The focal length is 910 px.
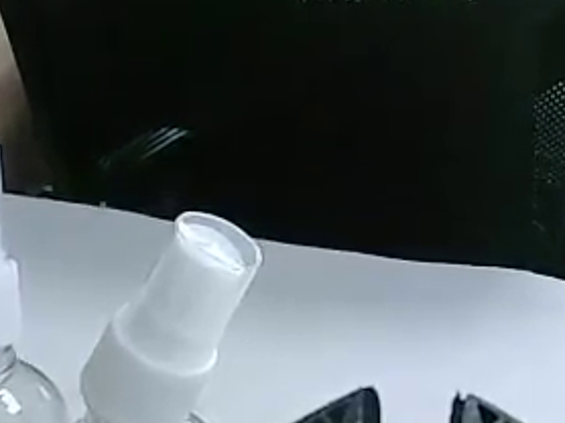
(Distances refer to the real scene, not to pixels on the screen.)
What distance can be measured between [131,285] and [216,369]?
0.080 m

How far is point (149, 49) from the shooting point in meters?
0.570

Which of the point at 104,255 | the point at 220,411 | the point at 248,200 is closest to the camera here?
the point at 220,411

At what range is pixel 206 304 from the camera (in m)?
0.183

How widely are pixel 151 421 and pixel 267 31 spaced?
36.7 cm

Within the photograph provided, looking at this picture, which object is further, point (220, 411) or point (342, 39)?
point (342, 39)

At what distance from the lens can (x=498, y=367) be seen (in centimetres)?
40.0

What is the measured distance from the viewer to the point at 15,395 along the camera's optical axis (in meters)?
0.218

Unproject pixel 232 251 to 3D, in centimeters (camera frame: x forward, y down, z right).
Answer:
(18.4, 0.8, -1.0)

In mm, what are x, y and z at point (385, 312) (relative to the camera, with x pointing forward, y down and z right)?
(439, 48, 49)

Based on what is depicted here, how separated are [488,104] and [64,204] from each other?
0.790 feet

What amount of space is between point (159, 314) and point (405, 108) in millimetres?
373

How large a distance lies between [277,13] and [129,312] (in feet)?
1.159

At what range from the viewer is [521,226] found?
58.0 cm

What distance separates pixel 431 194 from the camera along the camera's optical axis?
572mm

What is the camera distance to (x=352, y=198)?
1.930 feet

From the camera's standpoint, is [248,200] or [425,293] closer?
[425,293]

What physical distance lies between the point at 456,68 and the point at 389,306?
14.9 cm

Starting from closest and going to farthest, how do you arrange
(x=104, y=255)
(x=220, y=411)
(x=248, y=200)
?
1. (x=220, y=411)
2. (x=104, y=255)
3. (x=248, y=200)

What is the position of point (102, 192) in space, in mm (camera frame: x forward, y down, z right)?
(658, -12, -120)

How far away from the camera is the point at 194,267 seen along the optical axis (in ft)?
0.589

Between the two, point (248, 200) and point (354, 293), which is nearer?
point (354, 293)

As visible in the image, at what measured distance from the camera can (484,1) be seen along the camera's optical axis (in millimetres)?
474
